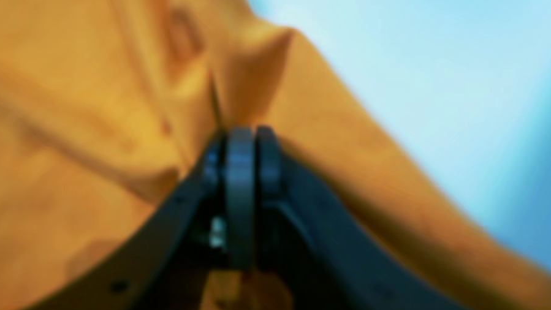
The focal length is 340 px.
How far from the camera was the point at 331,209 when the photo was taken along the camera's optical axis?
0.262ft

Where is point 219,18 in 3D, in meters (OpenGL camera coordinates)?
(-0.019, 0.046, -0.114)

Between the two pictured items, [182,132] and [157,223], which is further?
[182,132]

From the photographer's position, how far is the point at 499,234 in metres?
0.110

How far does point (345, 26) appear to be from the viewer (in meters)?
0.116

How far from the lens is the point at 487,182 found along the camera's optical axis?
0.365 feet

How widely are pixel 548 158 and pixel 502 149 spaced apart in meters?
0.013

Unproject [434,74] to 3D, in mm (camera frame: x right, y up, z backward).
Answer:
(50, 26, -113)

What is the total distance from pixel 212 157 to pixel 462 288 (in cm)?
8.6

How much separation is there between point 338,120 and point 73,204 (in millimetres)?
101

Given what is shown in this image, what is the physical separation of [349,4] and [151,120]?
0.079 metres

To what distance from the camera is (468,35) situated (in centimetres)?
11.1

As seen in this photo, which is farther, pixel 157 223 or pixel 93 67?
pixel 93 67

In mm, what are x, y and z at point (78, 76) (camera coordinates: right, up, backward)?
(-76, 30, -124)

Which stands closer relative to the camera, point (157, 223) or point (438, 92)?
point (157, 223)

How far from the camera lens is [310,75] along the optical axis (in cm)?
11.3

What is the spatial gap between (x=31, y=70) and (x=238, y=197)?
10.4 cm

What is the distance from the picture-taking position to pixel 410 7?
113 mm

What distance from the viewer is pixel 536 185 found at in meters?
0.110

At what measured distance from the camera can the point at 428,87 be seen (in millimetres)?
113

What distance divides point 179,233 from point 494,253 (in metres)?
0.096
